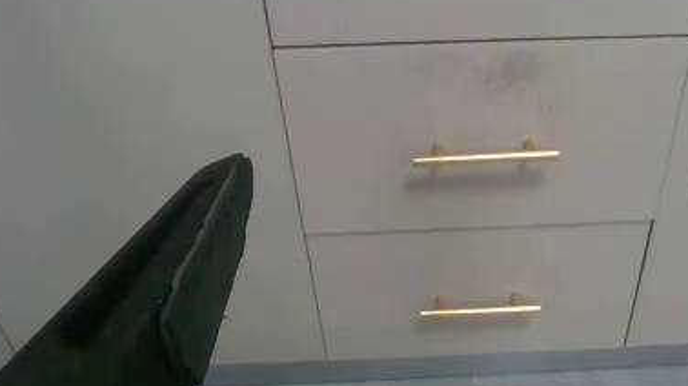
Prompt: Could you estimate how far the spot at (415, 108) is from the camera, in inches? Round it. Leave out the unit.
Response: 23

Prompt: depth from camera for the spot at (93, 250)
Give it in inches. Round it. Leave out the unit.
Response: 29

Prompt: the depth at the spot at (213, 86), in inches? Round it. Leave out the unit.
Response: 23

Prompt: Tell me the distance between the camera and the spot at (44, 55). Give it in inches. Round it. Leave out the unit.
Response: 23

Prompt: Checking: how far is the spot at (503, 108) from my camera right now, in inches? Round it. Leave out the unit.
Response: 23

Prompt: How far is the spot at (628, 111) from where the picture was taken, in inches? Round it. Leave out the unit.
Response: 22

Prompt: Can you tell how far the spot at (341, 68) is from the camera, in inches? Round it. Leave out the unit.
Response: 22

